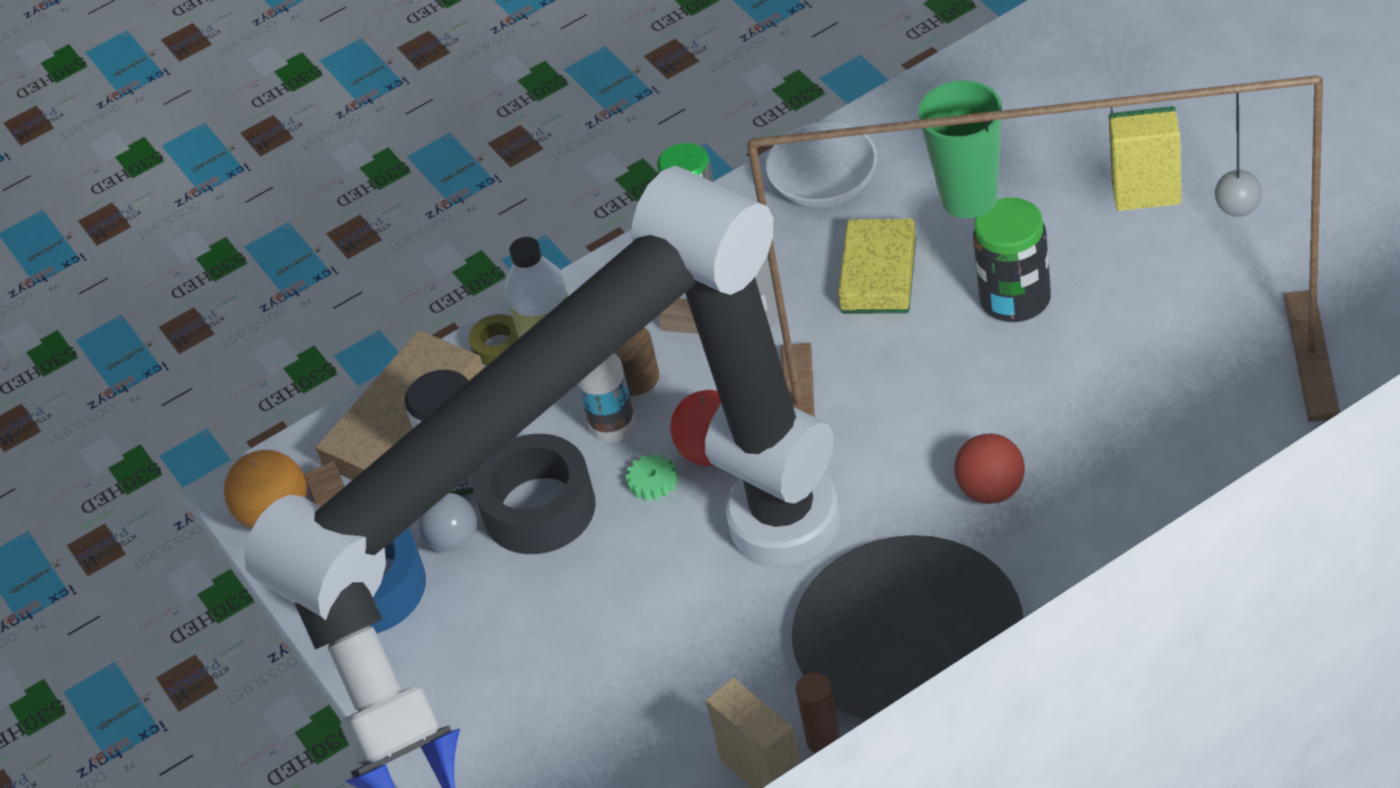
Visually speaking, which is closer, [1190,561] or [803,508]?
[1190,561]

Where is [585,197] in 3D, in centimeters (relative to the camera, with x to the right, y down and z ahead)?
(-17.2, -29.5, 431.3)

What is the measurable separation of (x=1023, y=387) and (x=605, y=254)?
18.94 inches

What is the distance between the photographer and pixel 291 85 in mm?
4572

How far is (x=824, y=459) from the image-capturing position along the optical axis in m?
2.657

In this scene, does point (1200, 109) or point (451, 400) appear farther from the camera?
point (1200, 109)

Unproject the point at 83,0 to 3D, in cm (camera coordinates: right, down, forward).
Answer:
(-102.6, -65.5, 478.5)

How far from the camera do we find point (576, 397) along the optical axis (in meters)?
2.886

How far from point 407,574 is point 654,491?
25.3 cm

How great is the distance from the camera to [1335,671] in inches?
98.73

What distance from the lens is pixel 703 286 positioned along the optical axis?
241.8 cm

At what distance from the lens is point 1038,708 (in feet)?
7.382

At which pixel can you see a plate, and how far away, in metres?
(898, 617), 2.649 metres

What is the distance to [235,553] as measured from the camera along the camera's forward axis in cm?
281.8

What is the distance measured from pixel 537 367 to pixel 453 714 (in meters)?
0.425

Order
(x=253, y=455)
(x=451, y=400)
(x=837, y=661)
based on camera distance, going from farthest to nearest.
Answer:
(x=253, y=455) > (x=837, y=661) > (x=451, y=400)

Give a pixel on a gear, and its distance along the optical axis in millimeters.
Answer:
(652,477), 2787 millimeters

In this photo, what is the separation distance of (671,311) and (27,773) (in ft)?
4.376

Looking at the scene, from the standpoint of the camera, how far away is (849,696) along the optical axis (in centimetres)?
258.8
